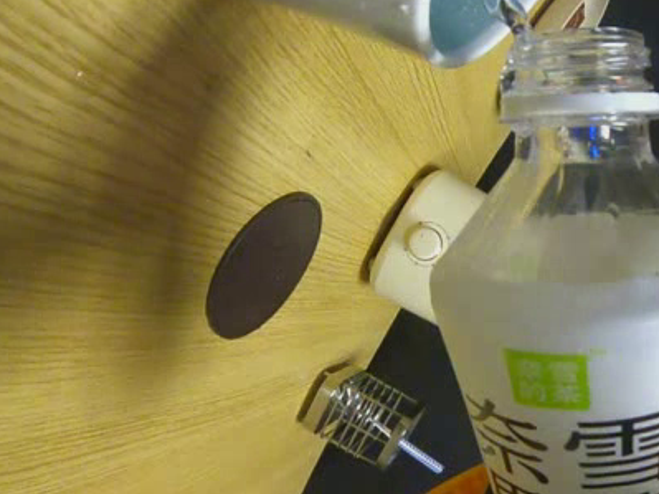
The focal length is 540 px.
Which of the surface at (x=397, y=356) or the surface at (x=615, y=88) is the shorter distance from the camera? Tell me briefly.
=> The surface at (x=615, y=88), by the look of it.
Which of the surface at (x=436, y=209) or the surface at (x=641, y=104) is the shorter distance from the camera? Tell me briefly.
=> The surface at (x=641, y=104), by the look of it.
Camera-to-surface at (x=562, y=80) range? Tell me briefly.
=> The surface at (x=562, y=80) sits about 3.1 in away.
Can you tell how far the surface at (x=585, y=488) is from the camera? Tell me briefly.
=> Roughly 3.2 in from the viewpoint.
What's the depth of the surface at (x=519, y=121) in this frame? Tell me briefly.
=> The camera is 3.4 in from the surface at (x=519, y=121).
